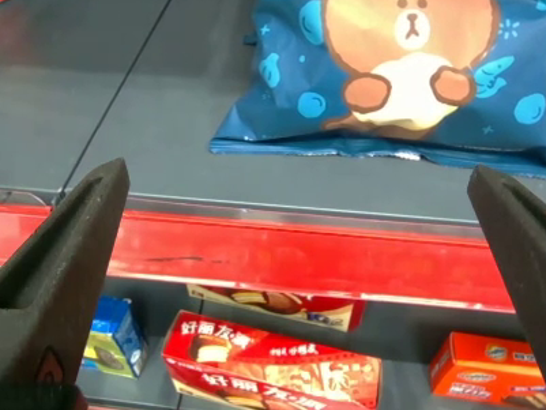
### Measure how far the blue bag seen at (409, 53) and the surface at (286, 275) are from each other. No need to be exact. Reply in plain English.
Just about 124 millimeters.

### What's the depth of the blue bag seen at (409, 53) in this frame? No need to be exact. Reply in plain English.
It's roughly 203 millimeters from the lens.

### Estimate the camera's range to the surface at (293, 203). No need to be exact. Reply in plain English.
It's 230 millimeters away.

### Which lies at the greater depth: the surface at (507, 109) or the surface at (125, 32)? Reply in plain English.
That's the surface at (125, 32).

